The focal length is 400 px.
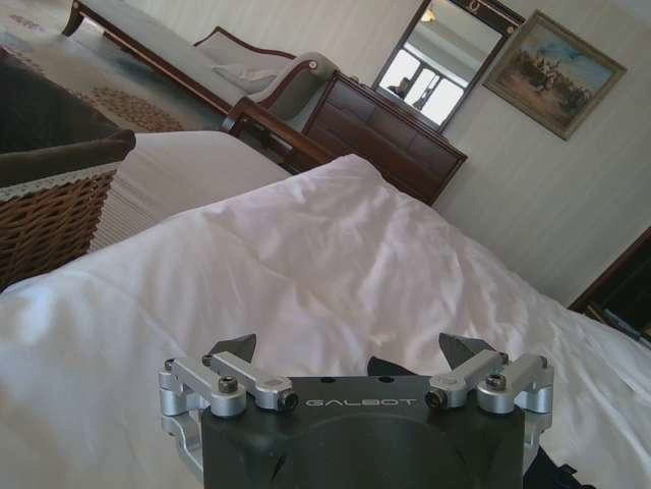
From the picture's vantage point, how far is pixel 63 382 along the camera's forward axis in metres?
0.23

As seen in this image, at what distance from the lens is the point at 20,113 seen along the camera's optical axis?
524mm

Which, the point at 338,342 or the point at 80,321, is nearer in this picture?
the point at 80,321

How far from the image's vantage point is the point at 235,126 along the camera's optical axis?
5.433ft

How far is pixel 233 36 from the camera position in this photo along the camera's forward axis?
338.8 cm

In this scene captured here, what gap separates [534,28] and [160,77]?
118.21 inches

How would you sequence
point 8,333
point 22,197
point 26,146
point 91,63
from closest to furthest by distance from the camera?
point 8,333 → point 22,197 → point 26,146 → point 91,63

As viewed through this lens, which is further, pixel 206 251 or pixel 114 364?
pixel 206 251

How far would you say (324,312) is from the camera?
49.6 centimetres

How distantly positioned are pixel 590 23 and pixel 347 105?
1856 mm

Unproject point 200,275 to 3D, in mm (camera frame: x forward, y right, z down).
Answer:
(378, -119, 24)

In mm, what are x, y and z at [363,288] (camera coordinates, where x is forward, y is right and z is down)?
(637, 58, 62)

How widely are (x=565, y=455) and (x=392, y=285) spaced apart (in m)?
0.34

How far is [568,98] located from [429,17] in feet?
4.02

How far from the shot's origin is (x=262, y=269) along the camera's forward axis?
466 millimetres

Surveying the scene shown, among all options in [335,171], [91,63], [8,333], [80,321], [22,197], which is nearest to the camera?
[8,333]

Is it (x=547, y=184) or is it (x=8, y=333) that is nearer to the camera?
(x=8, y=333)

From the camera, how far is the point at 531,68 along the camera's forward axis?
3.04m

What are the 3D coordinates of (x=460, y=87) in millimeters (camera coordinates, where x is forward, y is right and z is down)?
(3160, 1053, -1288)

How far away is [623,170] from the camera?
122.43 inches

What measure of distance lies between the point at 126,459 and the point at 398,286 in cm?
53.6

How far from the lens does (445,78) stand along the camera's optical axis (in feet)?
10.39

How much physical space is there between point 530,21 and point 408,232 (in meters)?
2.82
